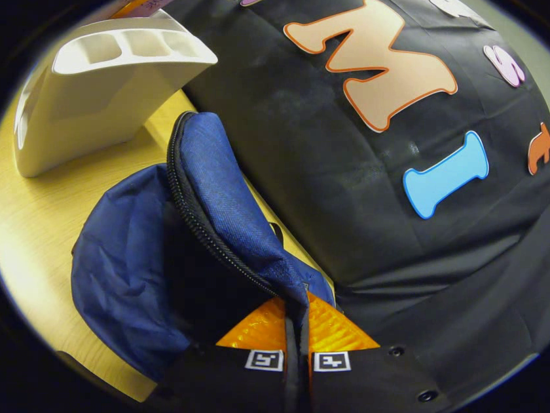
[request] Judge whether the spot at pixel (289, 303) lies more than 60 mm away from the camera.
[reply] Yep.
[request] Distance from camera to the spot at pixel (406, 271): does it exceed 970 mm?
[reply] Nope.
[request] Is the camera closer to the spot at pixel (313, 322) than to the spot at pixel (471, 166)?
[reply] Yep.
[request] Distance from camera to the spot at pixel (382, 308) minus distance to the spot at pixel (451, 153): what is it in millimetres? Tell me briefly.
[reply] 236 mm farther.
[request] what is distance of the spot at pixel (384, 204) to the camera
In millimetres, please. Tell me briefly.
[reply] 465 mm, roughly.
